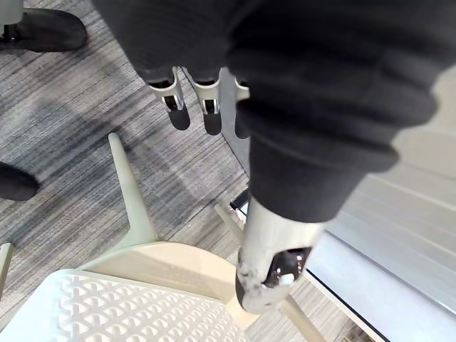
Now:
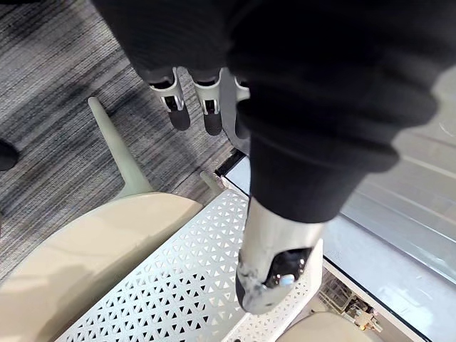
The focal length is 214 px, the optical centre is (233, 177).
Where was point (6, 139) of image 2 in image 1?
[28, 171]
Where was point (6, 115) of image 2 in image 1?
[28, 149]
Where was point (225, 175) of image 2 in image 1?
[240, 208]
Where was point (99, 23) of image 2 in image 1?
[124, 65]
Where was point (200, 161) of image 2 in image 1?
[215, 193]
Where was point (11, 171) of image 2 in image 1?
[28, 203]
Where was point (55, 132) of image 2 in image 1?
[74, 166]
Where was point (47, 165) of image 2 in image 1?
[63, 198]
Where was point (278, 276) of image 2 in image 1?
on the gripper
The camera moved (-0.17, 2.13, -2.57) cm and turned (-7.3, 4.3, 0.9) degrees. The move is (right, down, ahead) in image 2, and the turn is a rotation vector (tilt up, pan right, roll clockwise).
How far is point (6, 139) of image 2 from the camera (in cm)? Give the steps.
In image 1: (28, 171)
Lens distortion: small
With the camera's turn undone = (28, 171) rotated by (7.3, -4.3, -0.9) degrees = (-8, 146)
Shift in x = -8 - 6 = -14 px
Pixels from centre = -8 - 233 = -241 px
Depth = (focal length · move right - pixels from centre · move ahead) / shift = (214 · (-0.17) - (-241) · (-2.57)) / (-14) = (-36.38 - 619.37) / (-14) = -655.75 / (-14) = 46.8 cm
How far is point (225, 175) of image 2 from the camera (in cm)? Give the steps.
In image 1: (240, 208)
Lens distortion: small
With the camera's turn undone = (240, 208) rotated by (7.3, -4.3, -0.9) degrees = (224, 181)
Shift in y = 181 - 175 = 6 px, too small to triangulate
Depth ≈ 82.2 cm
